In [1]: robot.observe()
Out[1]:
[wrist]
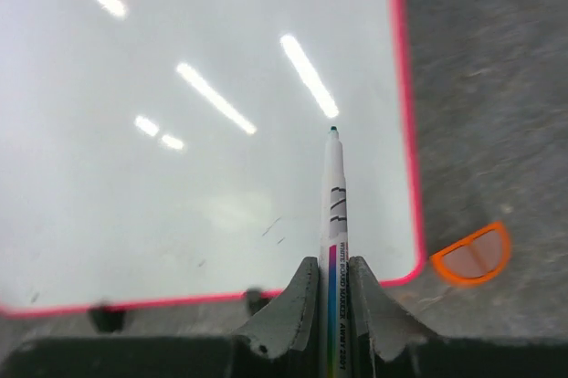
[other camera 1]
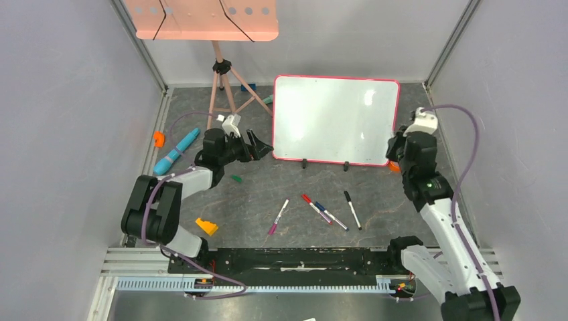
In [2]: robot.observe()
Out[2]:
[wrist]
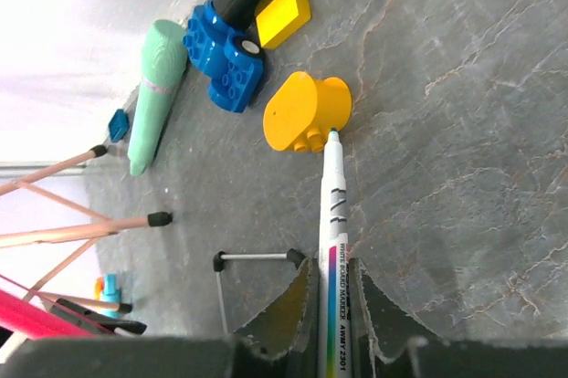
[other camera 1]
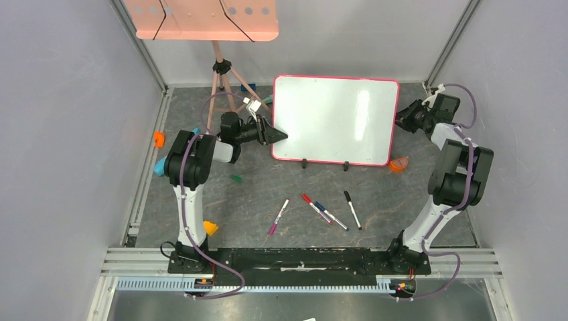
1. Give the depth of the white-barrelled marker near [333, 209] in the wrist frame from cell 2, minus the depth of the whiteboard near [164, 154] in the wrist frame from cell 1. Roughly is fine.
-14 cm
